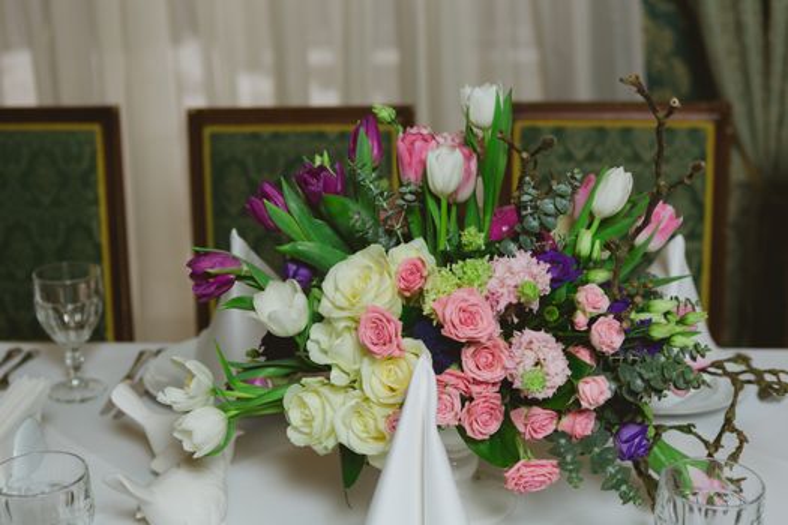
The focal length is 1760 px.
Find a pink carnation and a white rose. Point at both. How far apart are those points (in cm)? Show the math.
Pink carnation: pixel (538, 362), depth ≈ 187.0 cm
White rose: pixel (359, 285), depth ≈ 188.9 cm
Gap in the image plane ≈ 20.7 cm
Depth gap = 188.9 − 187.0 = 1.9 cm
Distance = √(gap in the image plane² + depth gap²) = √(20.7² + 1.9²) = 20.8 cm
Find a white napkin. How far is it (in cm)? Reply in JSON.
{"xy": [233, 321], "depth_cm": 230.4}
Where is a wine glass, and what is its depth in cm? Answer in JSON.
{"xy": [69, 320], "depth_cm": 237.6}
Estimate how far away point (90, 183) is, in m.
2.989
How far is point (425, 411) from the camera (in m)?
1.844
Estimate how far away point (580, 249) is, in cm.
193.5
